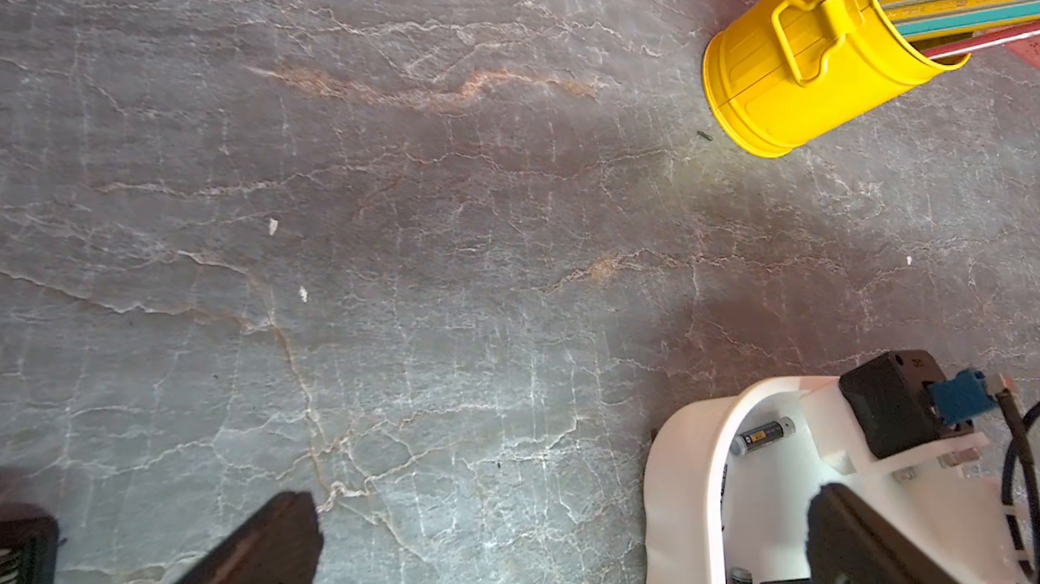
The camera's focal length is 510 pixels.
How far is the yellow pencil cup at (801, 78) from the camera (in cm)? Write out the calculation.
Real span ~ 10.9 cm
Endpoints: (730, 136), (884, 13)
Span in the image = sqrt((884 - 730)**2 + (136 - 13)**2) = 197 px
Distance = focal length * real span / span in the image = 510 * 10.9 / 197 = 28.2 cm
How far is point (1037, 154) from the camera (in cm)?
53.3
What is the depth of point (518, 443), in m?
0.230
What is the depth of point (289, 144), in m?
0.221
